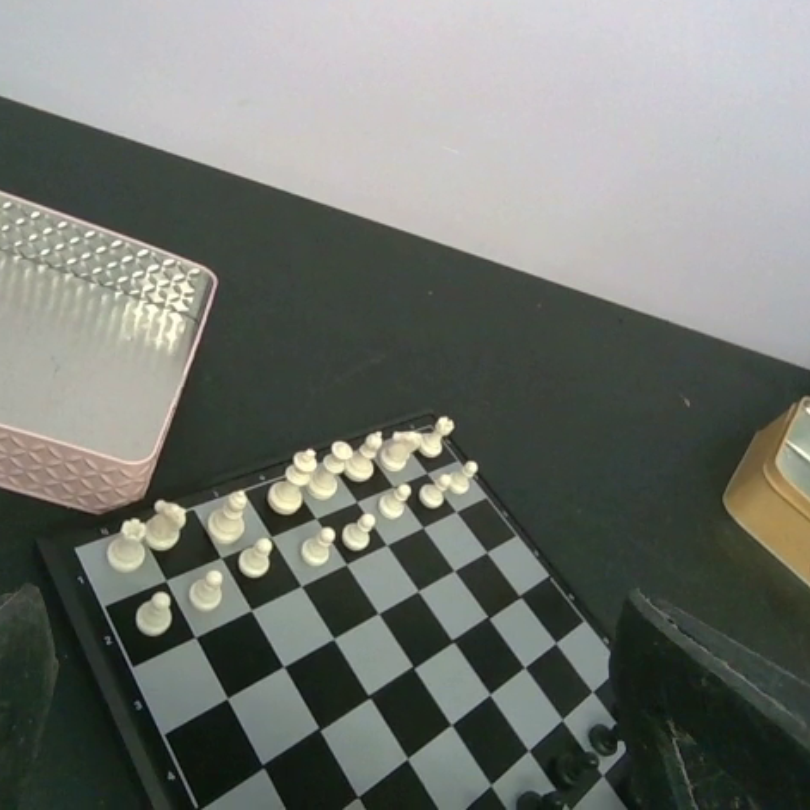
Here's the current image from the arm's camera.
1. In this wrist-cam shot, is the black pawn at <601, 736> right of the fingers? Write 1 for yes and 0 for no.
1
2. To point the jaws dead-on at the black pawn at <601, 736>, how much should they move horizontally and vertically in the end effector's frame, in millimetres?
141 right, then 242 down
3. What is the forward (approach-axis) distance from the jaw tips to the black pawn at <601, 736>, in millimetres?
173
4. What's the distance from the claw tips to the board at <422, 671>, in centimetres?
27.7
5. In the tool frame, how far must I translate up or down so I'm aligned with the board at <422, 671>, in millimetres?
204 down
